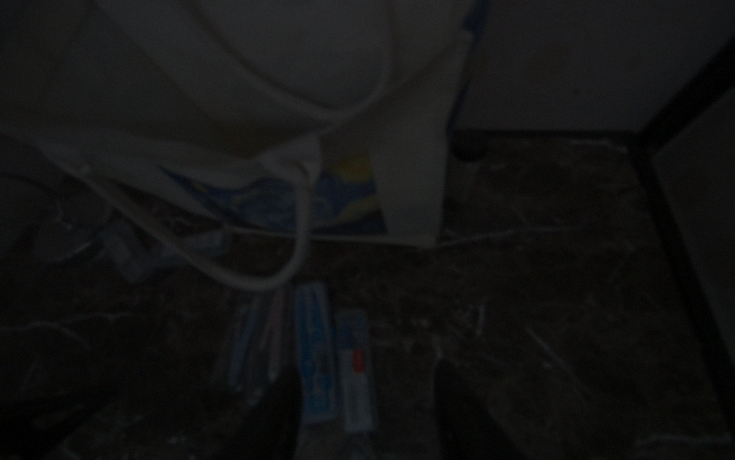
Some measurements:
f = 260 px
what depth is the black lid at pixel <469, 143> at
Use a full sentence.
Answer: The black lid at pixel <469, 143> appears at a camera distance of 12.7 inches.
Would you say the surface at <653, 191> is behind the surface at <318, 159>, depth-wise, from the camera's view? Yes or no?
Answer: Yes
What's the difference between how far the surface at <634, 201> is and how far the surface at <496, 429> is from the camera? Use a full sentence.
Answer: The extra depth of the surface at <634, 201> over the surface at <496, 429> is 12.0 inches.
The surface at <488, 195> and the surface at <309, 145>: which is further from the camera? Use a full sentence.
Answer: Out of the surface at <488, 195> and the surface at <309, 145>, the one further from the camera is the surface at <488, 195>.
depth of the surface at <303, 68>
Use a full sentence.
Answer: In camera coordinates, the surface at <303, 68> has a depth of 11.3 inches.
